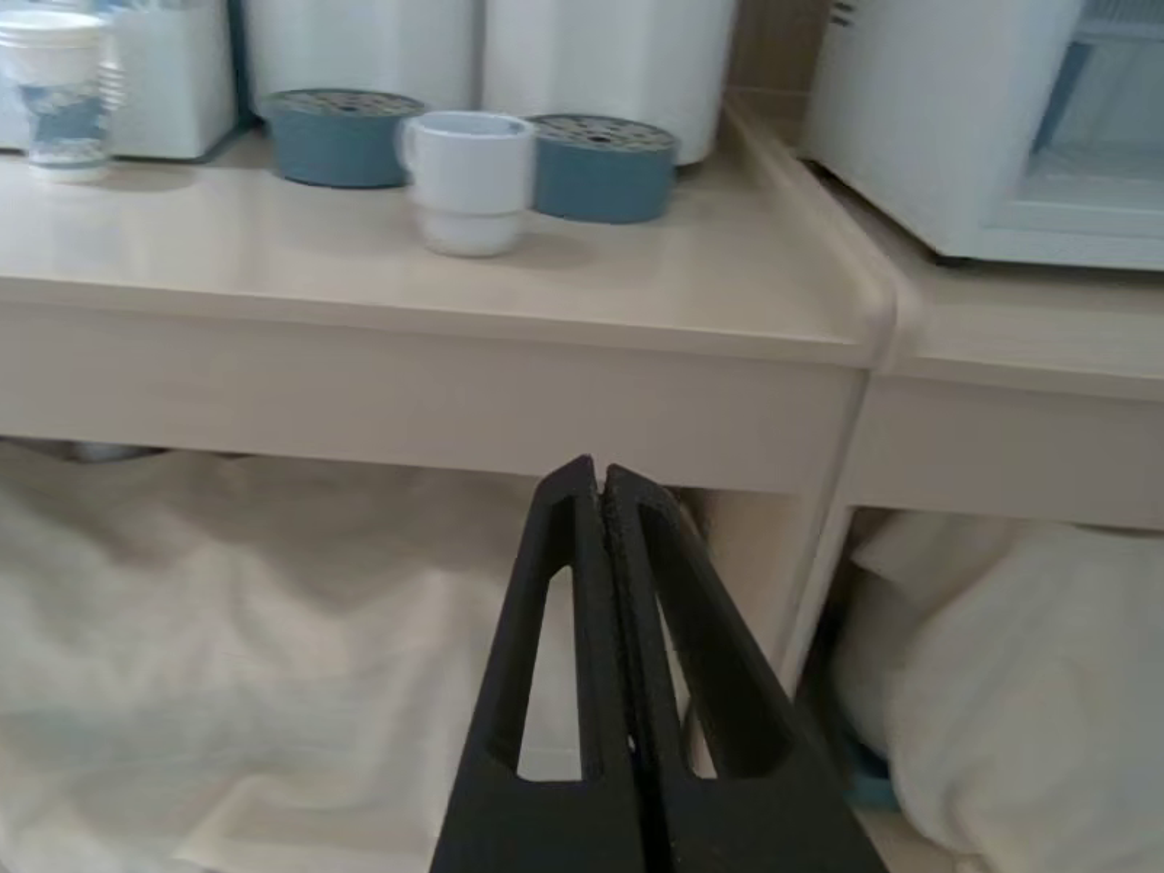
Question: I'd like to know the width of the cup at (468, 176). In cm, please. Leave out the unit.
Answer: 7.5

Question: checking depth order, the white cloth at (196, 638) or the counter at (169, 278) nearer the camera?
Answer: counter

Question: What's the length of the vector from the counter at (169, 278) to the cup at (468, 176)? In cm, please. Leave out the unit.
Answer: 18.2

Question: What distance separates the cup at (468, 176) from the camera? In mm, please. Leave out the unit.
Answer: 560

